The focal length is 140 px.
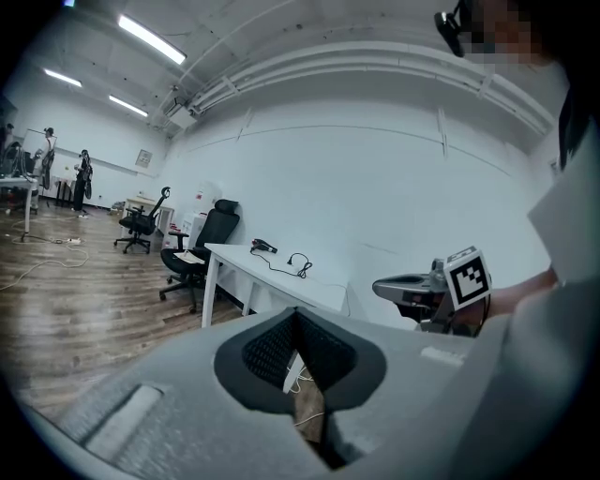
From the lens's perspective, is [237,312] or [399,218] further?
[237,312]

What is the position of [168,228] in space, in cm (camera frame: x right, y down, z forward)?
(-274.5, -21.0, 234.6)

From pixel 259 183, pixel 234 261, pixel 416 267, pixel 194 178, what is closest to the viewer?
pixel 234 261

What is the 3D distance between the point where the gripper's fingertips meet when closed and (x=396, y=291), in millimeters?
178

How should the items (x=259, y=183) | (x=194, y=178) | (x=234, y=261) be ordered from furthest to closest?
(x=194, y=178)
(x=259, y=183)
(x=234, y=261)

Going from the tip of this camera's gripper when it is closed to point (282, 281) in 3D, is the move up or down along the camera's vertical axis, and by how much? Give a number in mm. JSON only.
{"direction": "down", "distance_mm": 154}

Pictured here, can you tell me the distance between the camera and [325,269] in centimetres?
113.8

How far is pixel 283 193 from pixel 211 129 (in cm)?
258.0

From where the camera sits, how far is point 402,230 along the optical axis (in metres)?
0.932

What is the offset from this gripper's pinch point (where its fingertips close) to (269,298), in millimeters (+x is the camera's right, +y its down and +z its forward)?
(-300, 545, 1213)

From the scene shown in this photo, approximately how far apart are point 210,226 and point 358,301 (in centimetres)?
171.8

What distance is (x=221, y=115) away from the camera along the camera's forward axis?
2.145m

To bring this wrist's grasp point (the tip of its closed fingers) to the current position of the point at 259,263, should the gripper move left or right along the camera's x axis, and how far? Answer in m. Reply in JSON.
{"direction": "left", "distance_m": 0.247}

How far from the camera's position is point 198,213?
1.620 metres

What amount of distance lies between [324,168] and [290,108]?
1139mm

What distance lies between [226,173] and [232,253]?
148.3 centimetres

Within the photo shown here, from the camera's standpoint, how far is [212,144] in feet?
6.800

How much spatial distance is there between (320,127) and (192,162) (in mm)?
2668

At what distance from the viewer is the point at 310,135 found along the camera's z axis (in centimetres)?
130.3

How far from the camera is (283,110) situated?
1.500 m

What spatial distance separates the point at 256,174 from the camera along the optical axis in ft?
5.022

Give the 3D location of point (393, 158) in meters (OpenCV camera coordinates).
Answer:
(0.801, -0.677, 0.981)

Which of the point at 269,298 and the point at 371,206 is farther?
the point at 269,298

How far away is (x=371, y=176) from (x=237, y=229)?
1.469 meters

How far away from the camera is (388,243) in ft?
3.173

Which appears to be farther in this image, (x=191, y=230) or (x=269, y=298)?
(x=191, y=230)

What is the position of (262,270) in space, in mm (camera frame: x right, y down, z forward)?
(-195, 170, 722)
